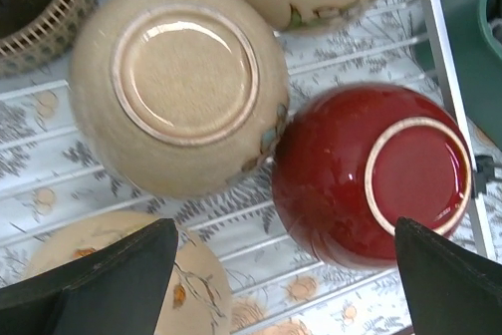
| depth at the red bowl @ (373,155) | 18 centimetres |
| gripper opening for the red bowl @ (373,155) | 11 centimetres |
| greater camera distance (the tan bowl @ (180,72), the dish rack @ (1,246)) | the dish rack |
